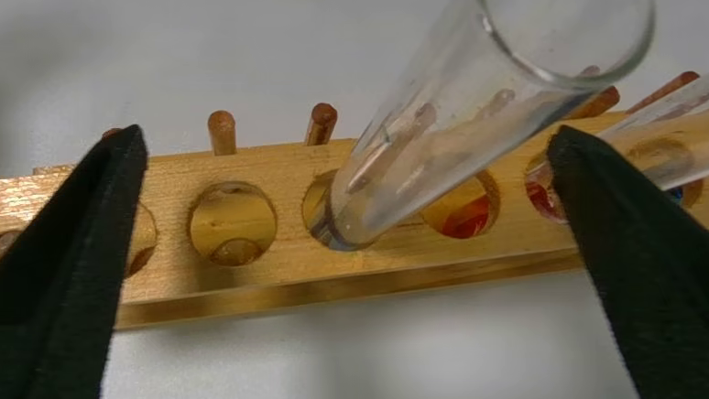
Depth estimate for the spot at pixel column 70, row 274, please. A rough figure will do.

8cm.

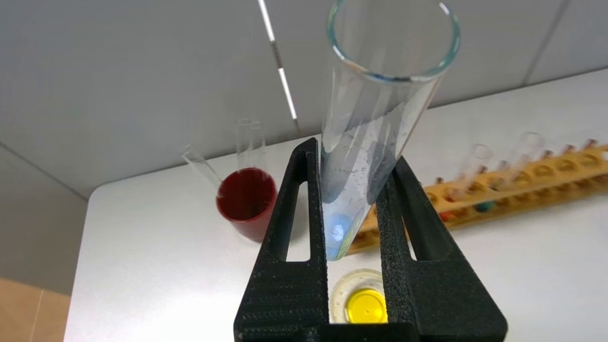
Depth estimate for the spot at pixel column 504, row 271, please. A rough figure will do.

47cm.

